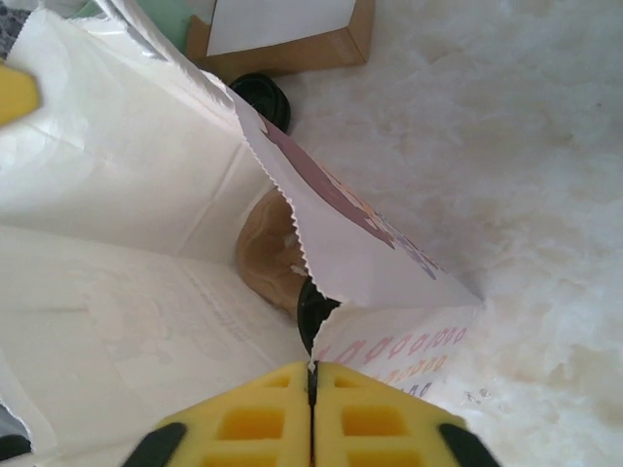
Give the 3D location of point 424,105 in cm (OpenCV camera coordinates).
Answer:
(10.9, -12.7, 36.8)

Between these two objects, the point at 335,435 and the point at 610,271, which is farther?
the point at 610,271

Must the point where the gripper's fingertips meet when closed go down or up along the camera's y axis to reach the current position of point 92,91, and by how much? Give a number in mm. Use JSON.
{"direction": "up", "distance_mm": 114}

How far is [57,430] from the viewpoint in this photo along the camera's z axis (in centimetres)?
15.8

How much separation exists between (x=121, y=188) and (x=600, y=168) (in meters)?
0.36

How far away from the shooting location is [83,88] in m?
0.20

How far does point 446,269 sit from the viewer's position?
1.101ft

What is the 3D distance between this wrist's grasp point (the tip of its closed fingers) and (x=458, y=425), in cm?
3.9

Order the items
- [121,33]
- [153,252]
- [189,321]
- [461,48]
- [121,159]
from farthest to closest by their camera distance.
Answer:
[461,48]
[153,252]
[189,321]
[121,159]
[121,33]

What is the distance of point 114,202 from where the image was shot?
0.26 meters

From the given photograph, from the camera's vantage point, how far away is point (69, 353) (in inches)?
7.39

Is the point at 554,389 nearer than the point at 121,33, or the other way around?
the point at 121,33

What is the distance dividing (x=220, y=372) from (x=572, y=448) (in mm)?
260

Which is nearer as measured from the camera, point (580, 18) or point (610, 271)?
point (610, 271)

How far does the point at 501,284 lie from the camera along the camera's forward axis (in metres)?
0.31

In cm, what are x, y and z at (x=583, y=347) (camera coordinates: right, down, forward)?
(20.4, 8.3, 28.4)

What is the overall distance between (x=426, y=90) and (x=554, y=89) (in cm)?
10.7

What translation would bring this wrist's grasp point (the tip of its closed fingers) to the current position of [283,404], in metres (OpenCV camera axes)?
(-0.006, -0.005, -0.023)

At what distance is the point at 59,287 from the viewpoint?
8.56 inches

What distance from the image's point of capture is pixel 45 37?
0.585 feet

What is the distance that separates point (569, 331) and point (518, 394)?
6.3cm

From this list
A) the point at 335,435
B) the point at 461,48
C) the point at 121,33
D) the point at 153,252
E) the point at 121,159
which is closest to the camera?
the point at 335,435

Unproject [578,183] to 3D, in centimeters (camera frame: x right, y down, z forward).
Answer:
(21.3, -4.3, 30.2)

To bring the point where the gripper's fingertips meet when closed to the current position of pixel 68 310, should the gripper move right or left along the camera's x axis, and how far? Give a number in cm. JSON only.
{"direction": "left", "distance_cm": 13.4}

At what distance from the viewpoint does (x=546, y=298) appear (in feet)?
0.98

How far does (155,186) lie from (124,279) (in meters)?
0.07

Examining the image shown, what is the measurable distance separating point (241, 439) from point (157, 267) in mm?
250
